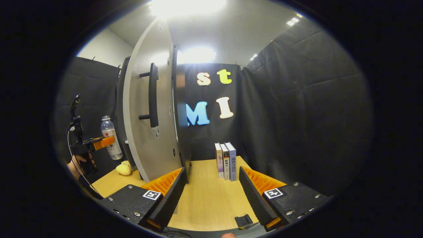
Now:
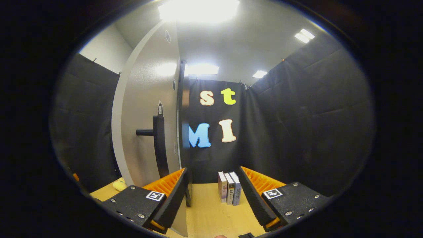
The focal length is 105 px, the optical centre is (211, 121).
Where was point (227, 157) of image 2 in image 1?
[225, 133]
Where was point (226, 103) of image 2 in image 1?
[222, 82]
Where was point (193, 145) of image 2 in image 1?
[193, 123]
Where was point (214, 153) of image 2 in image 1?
[212, 130]
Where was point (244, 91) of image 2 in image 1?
[239, 71]
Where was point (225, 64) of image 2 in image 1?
[221, 48]
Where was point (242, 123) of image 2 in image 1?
[239, 100]
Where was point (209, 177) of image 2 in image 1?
[208, 153]
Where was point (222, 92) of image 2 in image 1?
[218, 72]
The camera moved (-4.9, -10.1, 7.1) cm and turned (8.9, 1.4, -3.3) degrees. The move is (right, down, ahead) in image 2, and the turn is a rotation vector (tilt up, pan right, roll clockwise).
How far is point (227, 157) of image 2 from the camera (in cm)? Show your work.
In image 1: (225, 133)
Lens distortion: too large to triangulate
Depth ≈ 107.6 cm
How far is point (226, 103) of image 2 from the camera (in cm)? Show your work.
In image 1: (222, 82)
Lens distortion: too large to triangulate
Depth ≈ 127.8 cm
